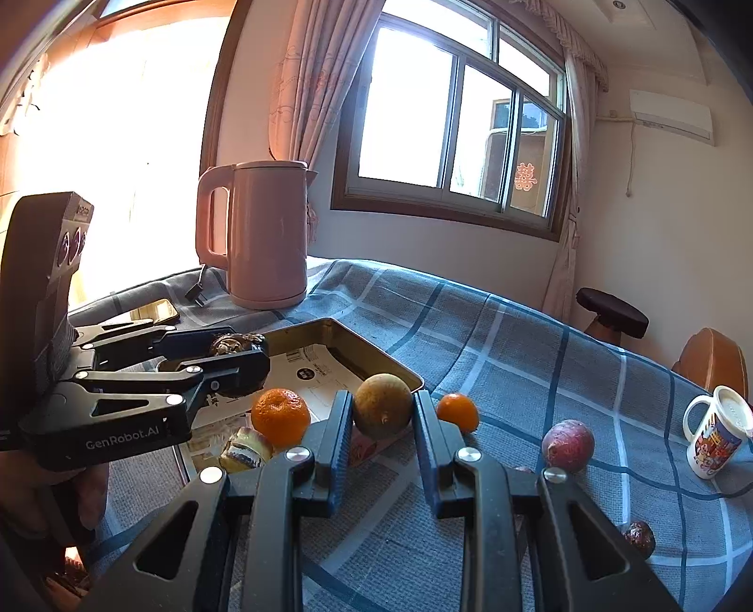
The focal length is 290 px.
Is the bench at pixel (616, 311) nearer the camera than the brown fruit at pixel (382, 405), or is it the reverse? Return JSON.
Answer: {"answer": "brown fruit"}
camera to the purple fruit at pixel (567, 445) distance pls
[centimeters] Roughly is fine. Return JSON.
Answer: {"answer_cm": 19}
